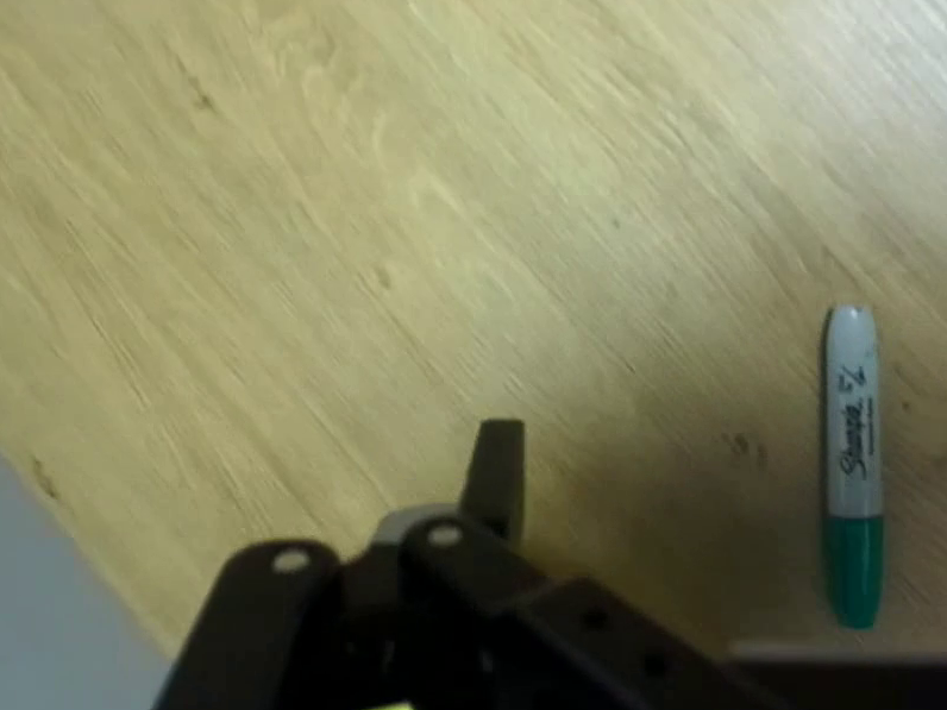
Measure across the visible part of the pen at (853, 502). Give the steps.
Physical size ≈ 13.5 cm
Edge pixels: (853, 306), (853, 627)
Size in pixels = 627 − 306 = 321 px
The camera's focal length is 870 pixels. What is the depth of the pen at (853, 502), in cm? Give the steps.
Distance = focal length × physical size ÷ size in pixels = 870 × 13.5 ÷ 321 = 36.6 cm
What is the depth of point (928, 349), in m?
0.34
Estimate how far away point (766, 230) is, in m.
0.35
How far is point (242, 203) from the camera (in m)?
0.42
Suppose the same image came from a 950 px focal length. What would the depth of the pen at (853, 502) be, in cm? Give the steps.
Distance = focal length × physical size ÷ size in pixels = 950 × 13.5 ÷ 321 = 40.0 cm
